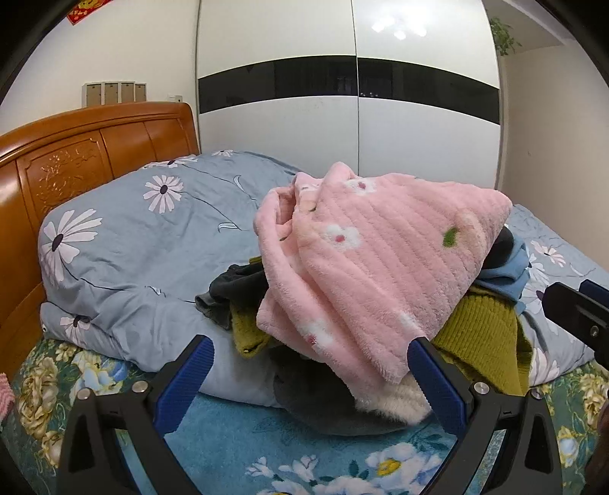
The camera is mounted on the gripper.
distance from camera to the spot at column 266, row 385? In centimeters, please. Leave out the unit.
26.0

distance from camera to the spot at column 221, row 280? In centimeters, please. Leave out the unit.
30.5

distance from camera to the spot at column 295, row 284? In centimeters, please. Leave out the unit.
18.6

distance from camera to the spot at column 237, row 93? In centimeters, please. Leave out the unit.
118.5

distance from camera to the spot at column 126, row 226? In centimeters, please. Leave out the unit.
44.1

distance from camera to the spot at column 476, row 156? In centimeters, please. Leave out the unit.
107.8

